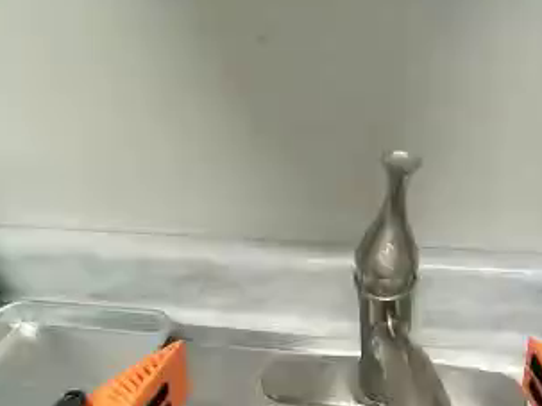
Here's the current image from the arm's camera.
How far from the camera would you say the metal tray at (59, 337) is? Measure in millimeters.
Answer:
about 549 millimeters
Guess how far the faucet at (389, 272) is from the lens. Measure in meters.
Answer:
about 0.292 meters
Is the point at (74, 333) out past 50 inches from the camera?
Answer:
no
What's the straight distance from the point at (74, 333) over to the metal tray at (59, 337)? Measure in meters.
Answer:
about 0.018 meters
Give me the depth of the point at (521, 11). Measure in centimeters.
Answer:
about 27.5 centimeters
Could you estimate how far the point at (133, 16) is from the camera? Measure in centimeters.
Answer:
about 36.9 centimeters
